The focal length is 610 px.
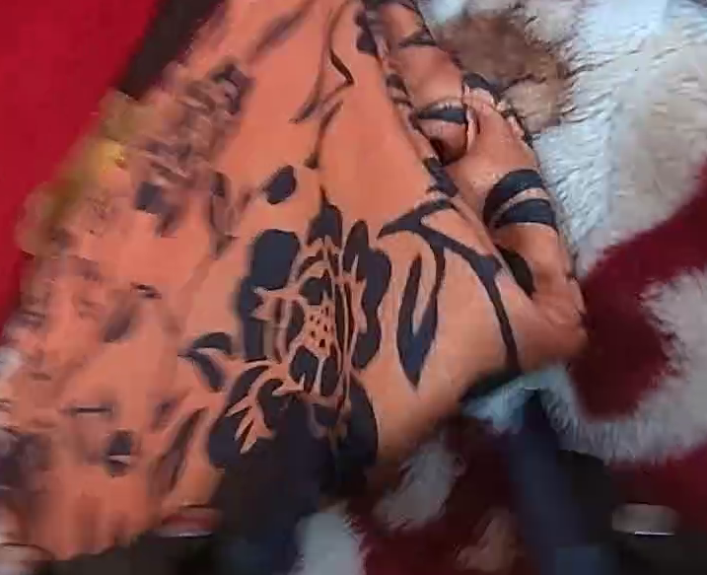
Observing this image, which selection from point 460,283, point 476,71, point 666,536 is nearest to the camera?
point 666,536

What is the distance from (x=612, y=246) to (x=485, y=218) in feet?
0.084

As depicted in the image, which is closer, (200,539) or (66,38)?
(200,539)

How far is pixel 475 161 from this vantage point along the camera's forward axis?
4.83 inches

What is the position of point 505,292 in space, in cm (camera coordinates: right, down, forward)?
(2.6, 0.1, 10.0)

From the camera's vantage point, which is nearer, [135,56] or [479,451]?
[479,451]

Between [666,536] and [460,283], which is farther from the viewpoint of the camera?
[460,283]

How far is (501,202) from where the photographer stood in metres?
0.116

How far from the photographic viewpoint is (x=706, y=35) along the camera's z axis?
0.343ft

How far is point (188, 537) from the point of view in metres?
0.082

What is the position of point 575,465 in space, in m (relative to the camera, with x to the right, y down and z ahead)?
(0.035, 0.029, 0.090)

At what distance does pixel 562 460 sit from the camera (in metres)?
0.091

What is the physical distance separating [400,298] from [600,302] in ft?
0.125

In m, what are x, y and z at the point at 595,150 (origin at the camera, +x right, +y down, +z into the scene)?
(0.051, -0.028, 0.118)

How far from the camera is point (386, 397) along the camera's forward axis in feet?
0.370

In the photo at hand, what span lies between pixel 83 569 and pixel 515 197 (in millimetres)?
102

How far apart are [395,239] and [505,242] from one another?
21 mm

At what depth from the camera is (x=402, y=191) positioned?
0.120 m

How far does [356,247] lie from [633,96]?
2.69 inches

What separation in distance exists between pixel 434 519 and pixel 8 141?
70.8 cm

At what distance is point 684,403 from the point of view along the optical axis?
90mm

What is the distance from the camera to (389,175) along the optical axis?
0.410 feet

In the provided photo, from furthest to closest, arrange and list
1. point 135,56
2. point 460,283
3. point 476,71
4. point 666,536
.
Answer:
point 135,56
point 476,71
point 460,283
point 666,536
